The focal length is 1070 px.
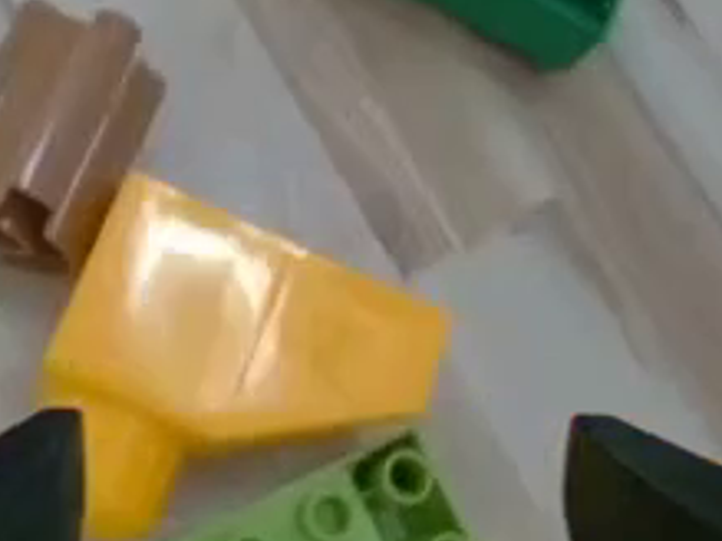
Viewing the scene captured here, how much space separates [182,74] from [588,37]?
0.09 metres

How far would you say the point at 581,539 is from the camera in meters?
0.10

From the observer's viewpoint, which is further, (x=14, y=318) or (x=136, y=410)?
(x=14, y=318)

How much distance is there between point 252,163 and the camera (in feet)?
0.73

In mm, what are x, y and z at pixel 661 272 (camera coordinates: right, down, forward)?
(66, 0, 250)

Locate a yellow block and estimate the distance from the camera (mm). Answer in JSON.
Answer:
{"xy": [229, 348], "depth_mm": 178}

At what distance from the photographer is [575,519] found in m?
0.11

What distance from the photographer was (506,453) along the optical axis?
225 millimetres

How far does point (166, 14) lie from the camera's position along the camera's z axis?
0.23 m

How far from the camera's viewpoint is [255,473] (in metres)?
0.20

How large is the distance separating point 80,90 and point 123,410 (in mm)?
57

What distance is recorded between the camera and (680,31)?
272 millimetres

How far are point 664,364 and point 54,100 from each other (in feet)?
0.47

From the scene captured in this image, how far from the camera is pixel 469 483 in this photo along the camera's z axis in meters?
0.22

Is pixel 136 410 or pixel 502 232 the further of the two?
pixel 502 232

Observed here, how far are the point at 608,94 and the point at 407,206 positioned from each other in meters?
0.06

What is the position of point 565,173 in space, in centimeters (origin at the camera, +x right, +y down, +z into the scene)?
(4.5, -2.2, 24.9)

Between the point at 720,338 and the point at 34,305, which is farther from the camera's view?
the point at 720,338
